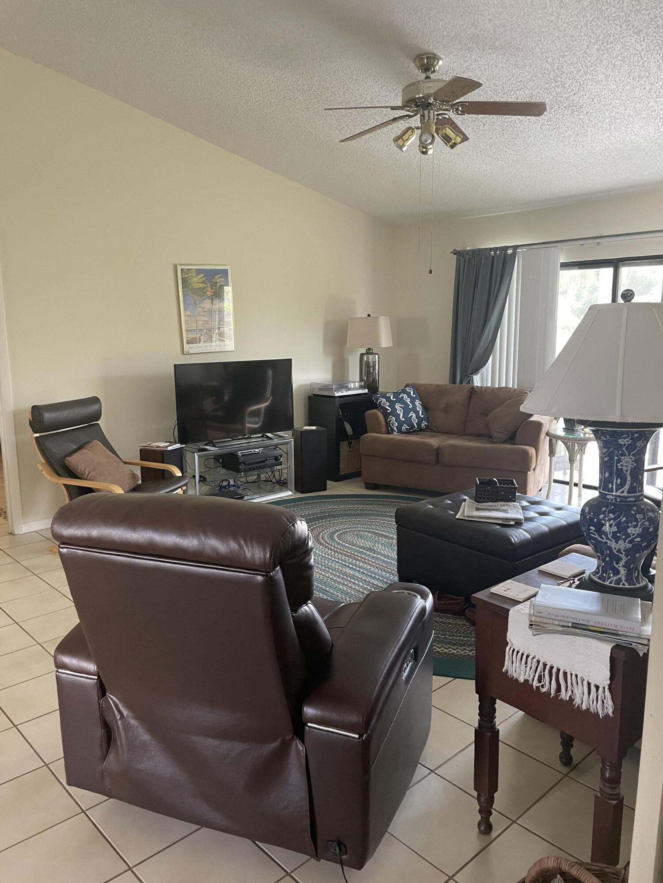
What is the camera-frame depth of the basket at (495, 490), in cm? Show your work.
Opposite edges: (474, 490), (517, 490)
True span across the view ≈ 24.8 cm
Span in pixels = 517 - 474 = 43 px
Focal length ≈ 660 px
Distance = focal length × true span / span in pixels = 660 × 24.8 / 43 = 380.7 cm
